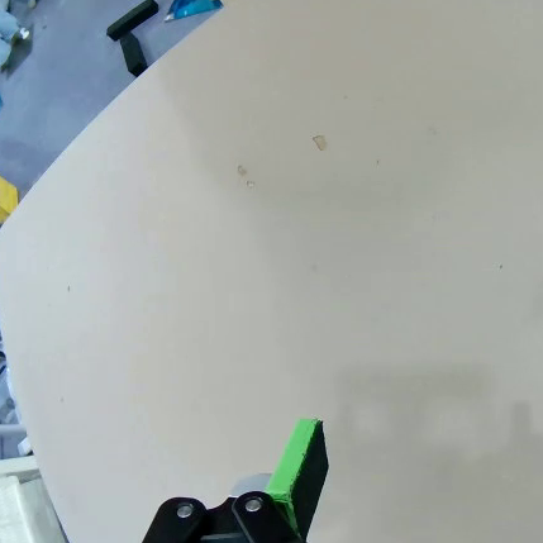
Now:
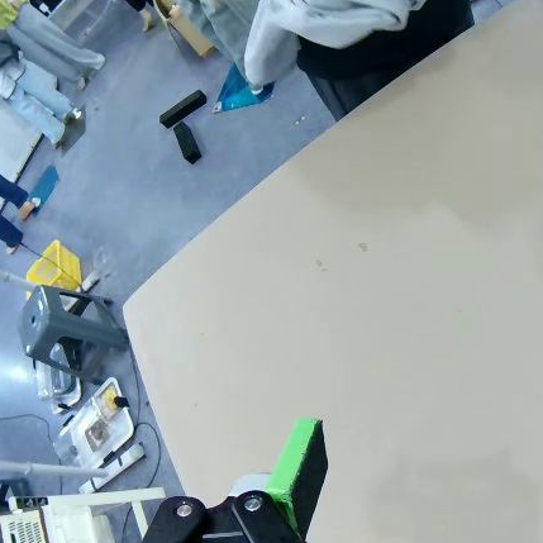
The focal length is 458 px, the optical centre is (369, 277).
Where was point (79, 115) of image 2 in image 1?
[26, 35]
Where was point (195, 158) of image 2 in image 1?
[140, 70]
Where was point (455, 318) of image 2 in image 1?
[491, 282]
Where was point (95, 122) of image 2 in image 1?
[42, 40]
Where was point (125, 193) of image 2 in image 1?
[66, 113]
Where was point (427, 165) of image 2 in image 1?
[438, 13]
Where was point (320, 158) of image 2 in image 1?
[259, 9]
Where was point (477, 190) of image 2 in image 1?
[529, 56]
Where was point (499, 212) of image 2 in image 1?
out of view
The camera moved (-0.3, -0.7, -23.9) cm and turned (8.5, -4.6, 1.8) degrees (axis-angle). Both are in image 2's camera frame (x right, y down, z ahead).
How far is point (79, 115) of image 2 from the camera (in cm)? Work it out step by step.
In image 1: (26, 35)
Lens distortion: too large to triangulate
Estimated depth ≈ 261.1 cm
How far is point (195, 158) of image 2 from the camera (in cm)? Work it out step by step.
In image 1: (140, 70)
Lens distortion: too large to triangulate
Estimated depth ≈ 196.3 cm
